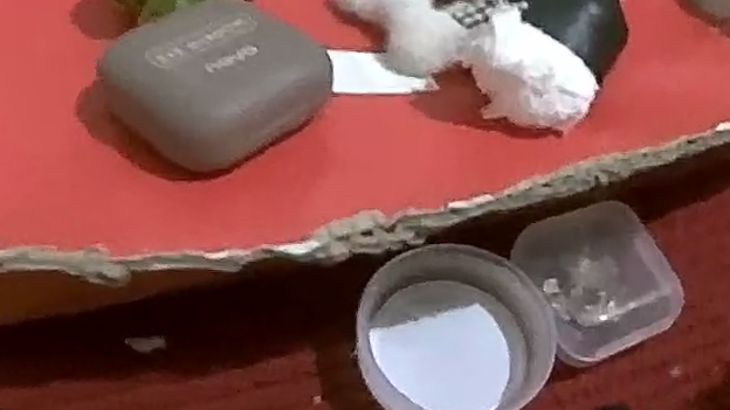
Which side edge of the frame is the black jar farthest from: left or right?
1. left
2. right
Answer: 1
The arm must reach the black jar, starting from the white plush toy; which direction across the image is that, left or right?
1. left
2. right
Answer: 2
With col = 1 - int(2 * x / width), which index would the torn cardboard box at pixel column 83, row 264 get, column 0 or column 1?
1. column 0
2. column 1
Answer: 2
